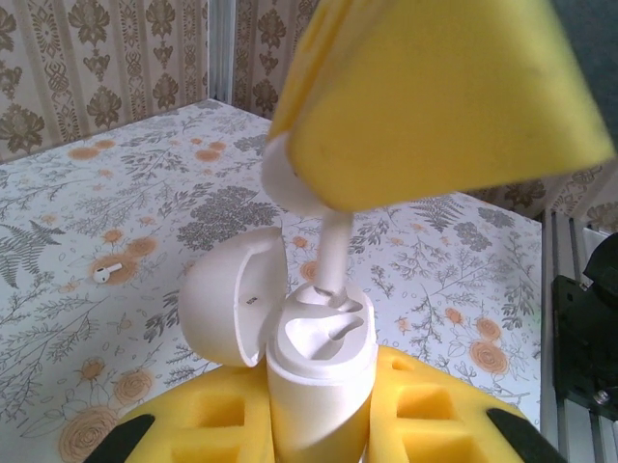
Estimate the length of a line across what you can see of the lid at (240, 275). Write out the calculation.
Physical span ≈ 2.7 cm
Endpoints: (208, 358), (258, 230)
Span in the image = √((258 - 208)² + (358 - 230)²) = 137 px
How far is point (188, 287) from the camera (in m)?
0.066
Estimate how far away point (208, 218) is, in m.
0.490
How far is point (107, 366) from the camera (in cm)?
31.0
